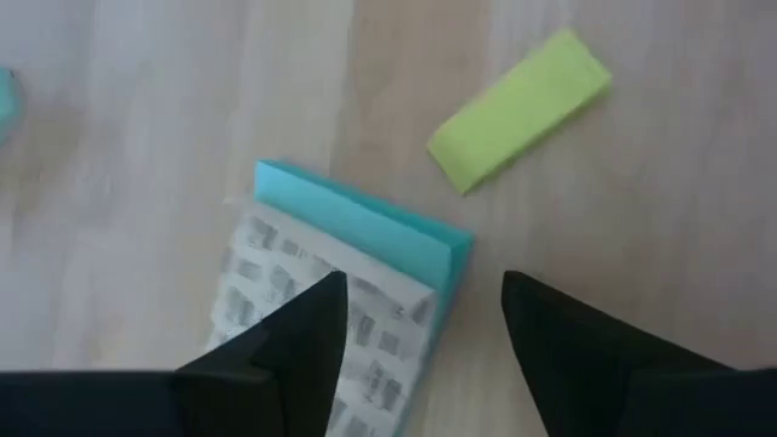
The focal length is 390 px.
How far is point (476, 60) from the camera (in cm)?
11.7
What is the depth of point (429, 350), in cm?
11.3
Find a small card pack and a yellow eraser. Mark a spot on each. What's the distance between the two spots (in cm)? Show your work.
Small card pack: at (379, 330), depth ≈ 11.4 cm
Yellow eraser: at (520, 109), depth ≈ 10.6 cm
Gap across the image ≈ 7.3 cm
Depth gap = 11.4 - 10.6 = 0.8 cm
Straight-line distance = √(gap across the image² + depth gap²) = √(7.3² + 0.8²) = 7.3 cm
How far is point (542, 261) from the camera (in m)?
0.109
